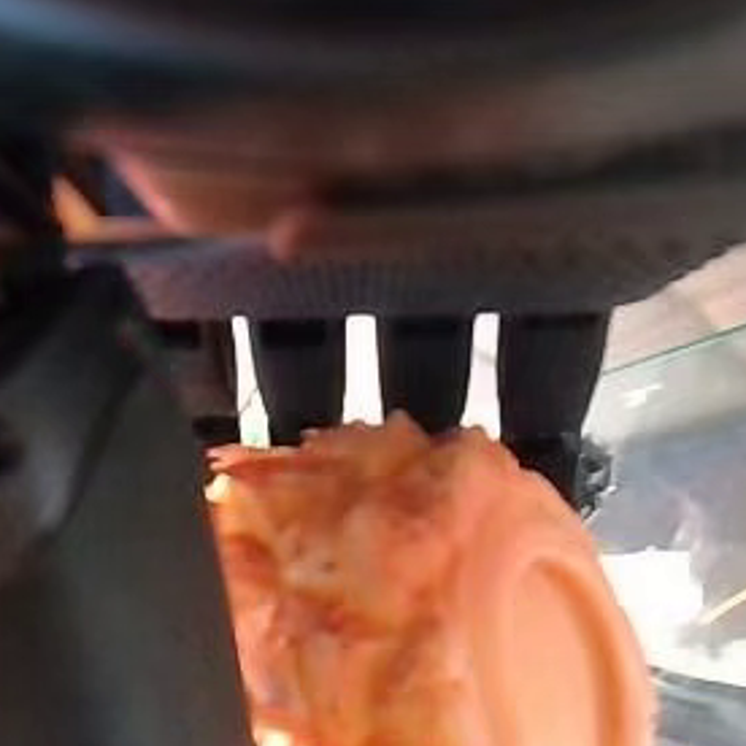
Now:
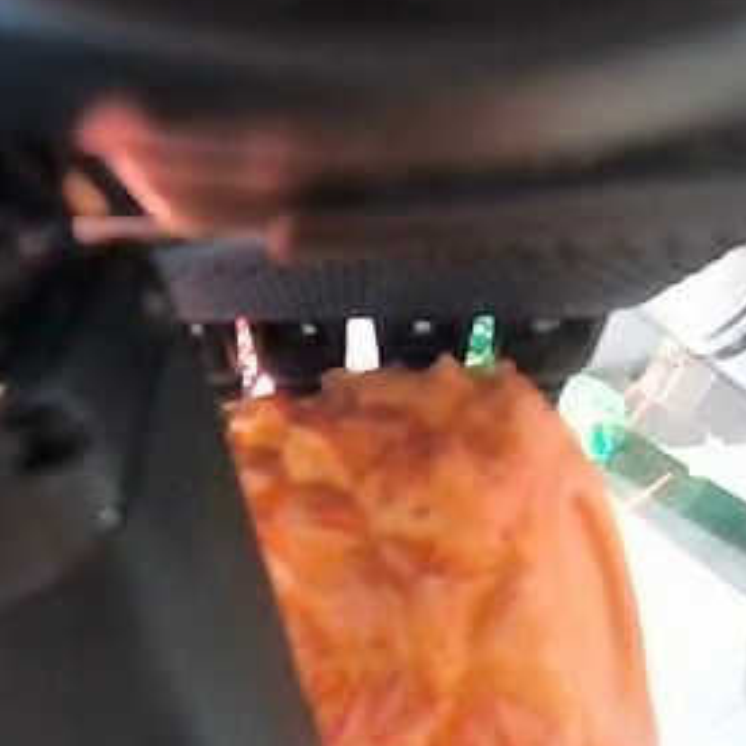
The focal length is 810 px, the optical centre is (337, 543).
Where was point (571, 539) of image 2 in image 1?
moved
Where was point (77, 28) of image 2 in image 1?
on the gripper
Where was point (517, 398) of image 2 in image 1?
moved
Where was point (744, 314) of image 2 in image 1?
hidden
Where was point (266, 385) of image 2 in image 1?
out of view
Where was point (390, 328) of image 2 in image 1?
on the gripper
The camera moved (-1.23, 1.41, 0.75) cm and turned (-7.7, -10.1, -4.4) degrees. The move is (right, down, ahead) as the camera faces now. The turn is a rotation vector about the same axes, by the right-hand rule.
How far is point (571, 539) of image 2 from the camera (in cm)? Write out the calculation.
Same point in image 1: it moved, so can't triangulate
Depth by eye ≈ 10.7 cm
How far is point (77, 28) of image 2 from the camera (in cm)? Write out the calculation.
Same point in image 1: it moves with the camera, so can't triangulate
Depth by eye ≈ 4.3 cm
